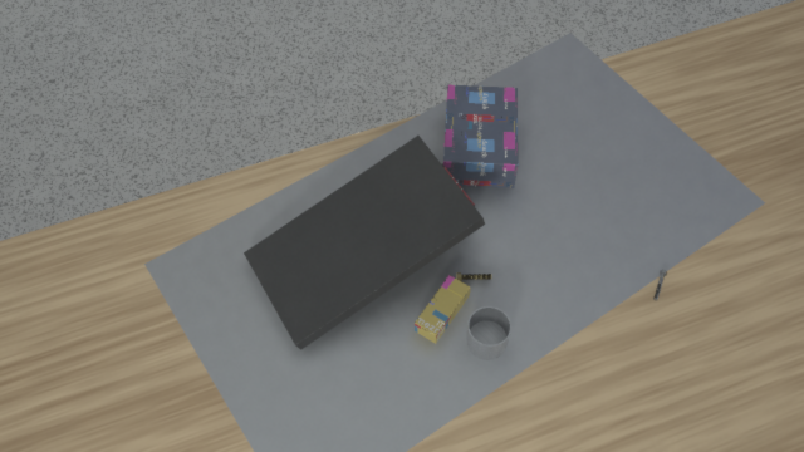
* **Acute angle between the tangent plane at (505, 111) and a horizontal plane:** 0 deg
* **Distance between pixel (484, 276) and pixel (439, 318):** 7 cm
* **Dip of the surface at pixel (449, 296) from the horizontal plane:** 0 deg
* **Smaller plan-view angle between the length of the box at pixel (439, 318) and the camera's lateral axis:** 56 deg
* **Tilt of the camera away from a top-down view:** 32 deg
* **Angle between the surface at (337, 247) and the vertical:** 75 deg
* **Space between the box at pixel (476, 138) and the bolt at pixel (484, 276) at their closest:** 10 cm
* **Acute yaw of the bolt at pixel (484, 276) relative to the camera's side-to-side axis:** 0 deg
